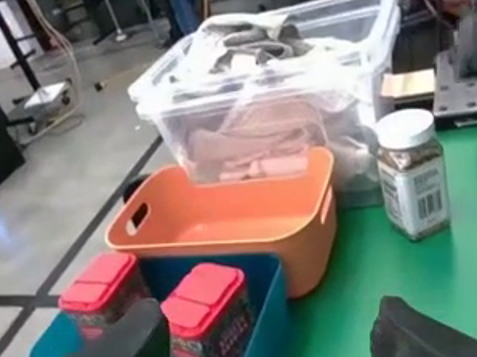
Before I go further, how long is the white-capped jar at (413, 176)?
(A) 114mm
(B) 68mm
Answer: (A)
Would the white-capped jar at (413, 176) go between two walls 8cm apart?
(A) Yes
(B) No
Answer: (A)
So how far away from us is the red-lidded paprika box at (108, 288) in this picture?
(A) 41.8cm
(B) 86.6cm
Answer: (A)
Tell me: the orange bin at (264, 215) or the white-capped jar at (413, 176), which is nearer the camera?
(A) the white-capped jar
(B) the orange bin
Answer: (A)
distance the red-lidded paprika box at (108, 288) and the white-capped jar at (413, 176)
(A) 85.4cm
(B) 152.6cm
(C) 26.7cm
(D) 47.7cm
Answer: (C)
